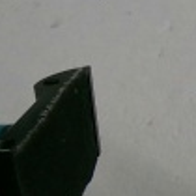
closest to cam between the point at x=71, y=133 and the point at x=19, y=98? point at x=71, y=133
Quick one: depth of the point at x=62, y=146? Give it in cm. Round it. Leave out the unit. 9
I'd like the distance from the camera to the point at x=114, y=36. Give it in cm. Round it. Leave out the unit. 20
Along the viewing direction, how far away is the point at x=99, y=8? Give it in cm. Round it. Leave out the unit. 22
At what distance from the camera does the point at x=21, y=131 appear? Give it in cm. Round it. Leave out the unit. 8
